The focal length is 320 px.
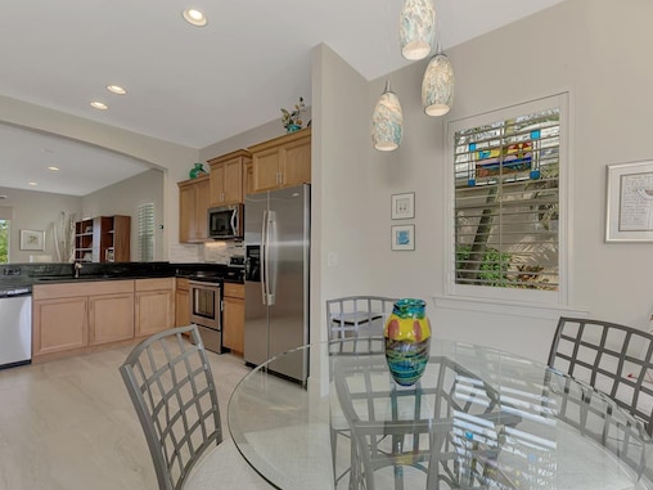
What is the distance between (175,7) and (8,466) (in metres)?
3.01

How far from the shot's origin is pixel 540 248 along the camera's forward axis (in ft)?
6.97

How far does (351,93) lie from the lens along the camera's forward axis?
2901 mm

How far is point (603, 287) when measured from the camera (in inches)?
73.4

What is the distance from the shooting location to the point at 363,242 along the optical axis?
3.02m

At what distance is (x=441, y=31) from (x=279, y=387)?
274 cm

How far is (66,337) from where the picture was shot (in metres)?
3.75

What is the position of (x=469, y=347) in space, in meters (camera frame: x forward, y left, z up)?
(1.83, -0.86, -0.62)

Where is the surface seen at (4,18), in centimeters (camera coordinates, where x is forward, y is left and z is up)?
(255, 233, 164)

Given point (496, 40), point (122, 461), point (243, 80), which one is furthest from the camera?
point (243, 80)

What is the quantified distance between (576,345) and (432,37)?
1.51m

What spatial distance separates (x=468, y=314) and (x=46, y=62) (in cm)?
426

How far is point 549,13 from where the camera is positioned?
2113 mm

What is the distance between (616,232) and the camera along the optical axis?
1.82 meters

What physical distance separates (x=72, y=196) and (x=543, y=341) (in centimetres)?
1101

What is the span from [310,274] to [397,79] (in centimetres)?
193

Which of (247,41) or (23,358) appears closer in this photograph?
(247,41)

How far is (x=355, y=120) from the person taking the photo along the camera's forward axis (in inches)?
116

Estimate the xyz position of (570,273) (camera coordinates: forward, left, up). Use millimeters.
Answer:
(1977, -1611, -189)

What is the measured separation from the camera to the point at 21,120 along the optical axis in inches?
148

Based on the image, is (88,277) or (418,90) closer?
(418,90)

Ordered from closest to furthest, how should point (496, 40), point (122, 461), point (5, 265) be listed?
point (122, 461) < point (496, 40) < point (5, 265)
